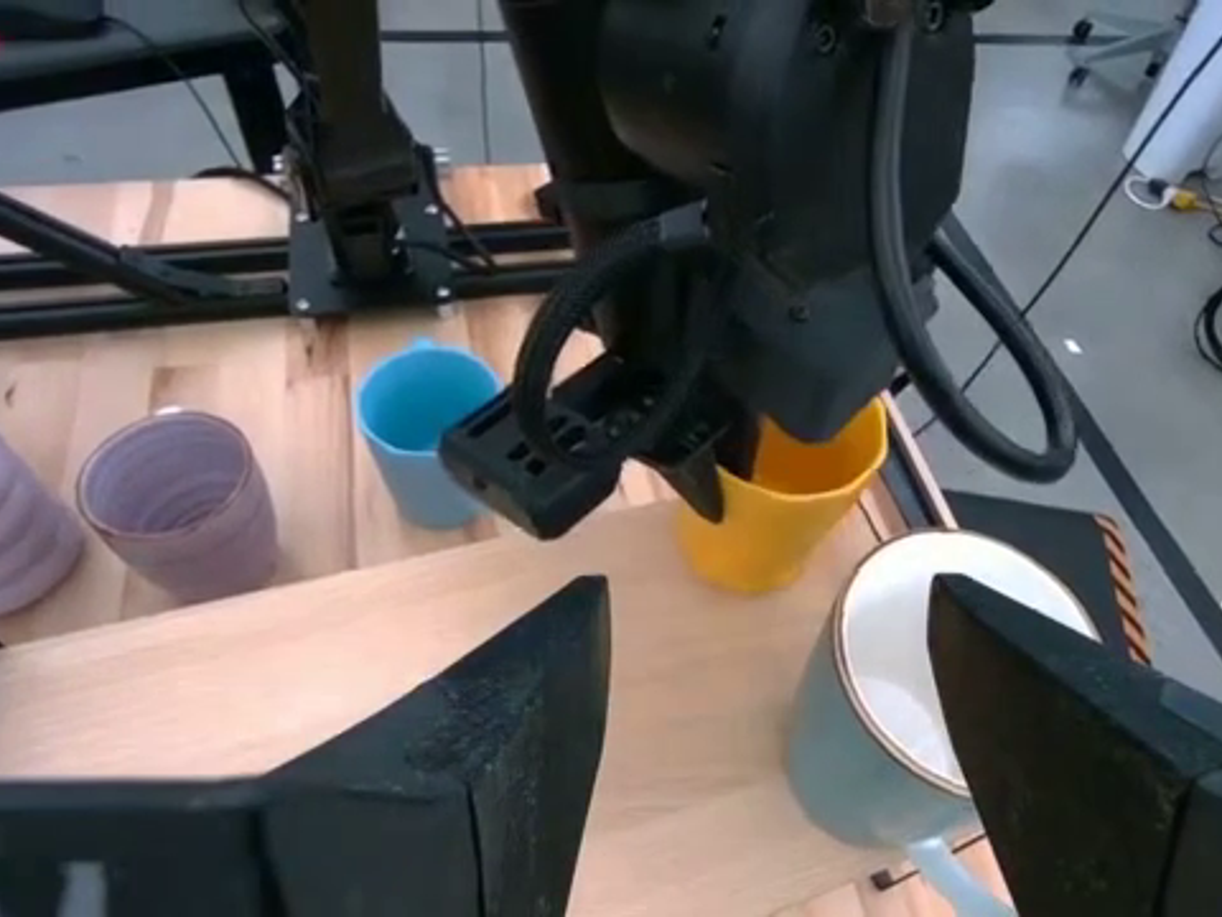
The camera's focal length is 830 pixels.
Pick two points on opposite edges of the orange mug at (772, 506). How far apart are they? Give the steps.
Actual size ~ 12.3 cm
Opposite edges: (702, 580), (879, 397)
Apparent size = sqrt((879 - 702)**2 + (580 - 397)**2) = 255 px
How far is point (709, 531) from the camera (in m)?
0.373
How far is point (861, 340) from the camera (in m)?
0.235
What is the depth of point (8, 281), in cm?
63.9
